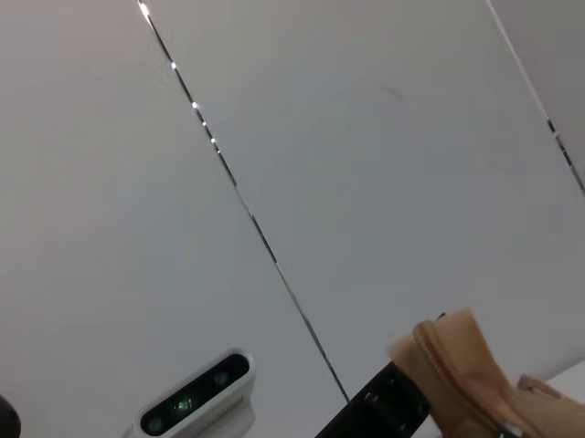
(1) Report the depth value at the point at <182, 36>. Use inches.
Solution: 27.5 in or so.
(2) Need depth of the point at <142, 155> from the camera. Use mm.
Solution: I'd say 699 mm.
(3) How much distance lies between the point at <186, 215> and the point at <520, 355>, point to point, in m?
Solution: Approximately 0.479 m.
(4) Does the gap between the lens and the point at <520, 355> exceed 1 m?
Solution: no
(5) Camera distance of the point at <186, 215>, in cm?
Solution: It's about 70.6 cm away.
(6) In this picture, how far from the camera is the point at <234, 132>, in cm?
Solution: 70.8 cm.
